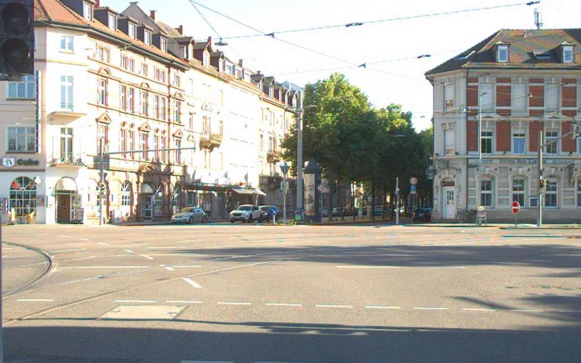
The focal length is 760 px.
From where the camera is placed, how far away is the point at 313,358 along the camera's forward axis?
23.9ft

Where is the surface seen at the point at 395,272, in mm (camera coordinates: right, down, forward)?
(2152, 1775, 15614)

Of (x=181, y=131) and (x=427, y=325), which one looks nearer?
(x=427, y=325)

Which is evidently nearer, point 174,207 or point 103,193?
point 103,193

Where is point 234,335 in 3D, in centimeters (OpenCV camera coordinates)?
(-62, 161, 831)

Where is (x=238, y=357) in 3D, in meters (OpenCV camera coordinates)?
(-0.50, 1.62, 7.34)

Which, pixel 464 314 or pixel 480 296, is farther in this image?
pixel 480 296

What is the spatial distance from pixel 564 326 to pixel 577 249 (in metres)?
14.2

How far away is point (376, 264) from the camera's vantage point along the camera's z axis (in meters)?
17.3

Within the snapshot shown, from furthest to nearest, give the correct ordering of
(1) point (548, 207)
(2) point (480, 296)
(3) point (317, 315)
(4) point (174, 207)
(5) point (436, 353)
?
(4) point (174, 207) > (1) point (548, 207) > (2) point (480, 296) > (3) point (317, 315) > (5) point (436, 353)

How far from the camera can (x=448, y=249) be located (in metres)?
22.4

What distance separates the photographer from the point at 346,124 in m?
69.0

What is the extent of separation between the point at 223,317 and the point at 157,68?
64063 mm

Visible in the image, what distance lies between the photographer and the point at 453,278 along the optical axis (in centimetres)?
1460

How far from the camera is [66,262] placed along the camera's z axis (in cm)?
1741

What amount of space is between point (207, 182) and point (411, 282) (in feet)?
219

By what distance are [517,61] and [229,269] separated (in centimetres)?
4780

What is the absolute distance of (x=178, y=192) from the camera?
250 ft

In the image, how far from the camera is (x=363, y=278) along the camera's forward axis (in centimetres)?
1423

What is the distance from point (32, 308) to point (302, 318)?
356 centimetres

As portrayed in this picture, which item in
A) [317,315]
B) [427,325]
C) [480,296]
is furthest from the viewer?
[480,296]

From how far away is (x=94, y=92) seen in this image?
199 ft

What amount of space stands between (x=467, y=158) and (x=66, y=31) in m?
31.8
